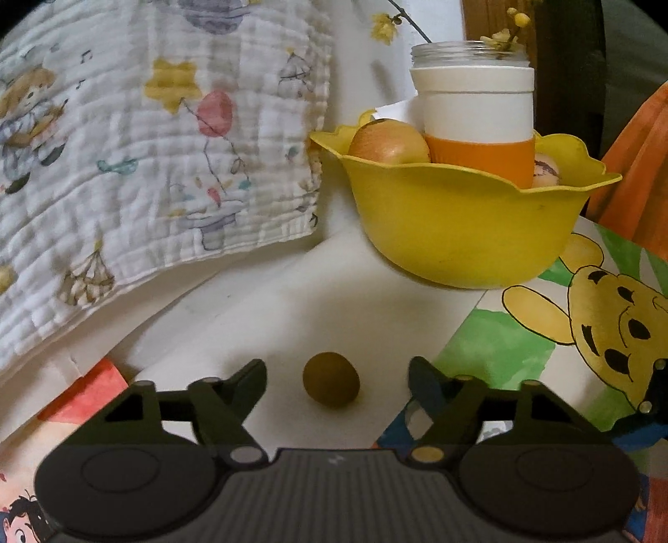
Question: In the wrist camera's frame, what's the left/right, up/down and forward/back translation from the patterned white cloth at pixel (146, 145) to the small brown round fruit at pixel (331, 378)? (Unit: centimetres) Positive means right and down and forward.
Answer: (+8.9, +11.3, +2.9)

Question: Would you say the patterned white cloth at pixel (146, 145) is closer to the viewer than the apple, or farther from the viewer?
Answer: closer

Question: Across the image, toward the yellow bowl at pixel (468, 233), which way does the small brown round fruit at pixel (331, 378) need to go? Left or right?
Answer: right

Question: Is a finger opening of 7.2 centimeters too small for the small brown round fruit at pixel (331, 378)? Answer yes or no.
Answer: No.

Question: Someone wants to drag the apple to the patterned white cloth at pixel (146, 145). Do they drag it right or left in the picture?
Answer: left

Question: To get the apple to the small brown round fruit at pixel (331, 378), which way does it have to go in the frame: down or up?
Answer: down

